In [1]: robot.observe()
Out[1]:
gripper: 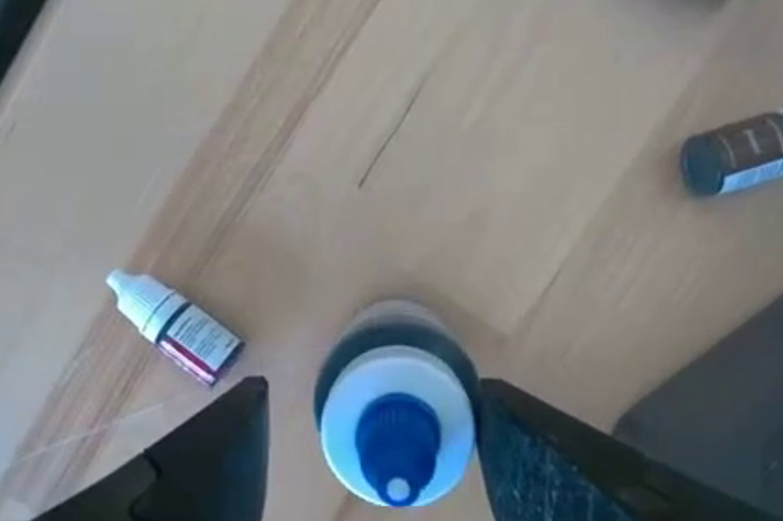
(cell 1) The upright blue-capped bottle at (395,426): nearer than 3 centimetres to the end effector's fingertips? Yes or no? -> Yes
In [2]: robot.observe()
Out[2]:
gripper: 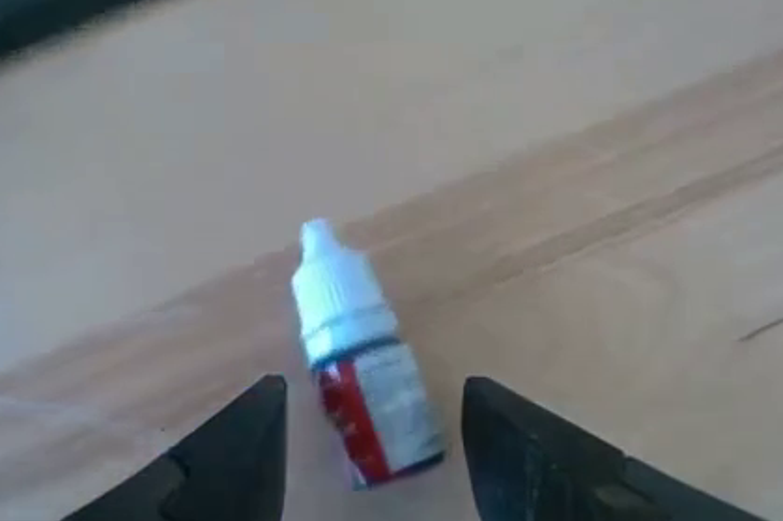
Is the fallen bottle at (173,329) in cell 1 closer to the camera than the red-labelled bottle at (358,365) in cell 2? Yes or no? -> No
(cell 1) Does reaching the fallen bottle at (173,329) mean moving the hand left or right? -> Left
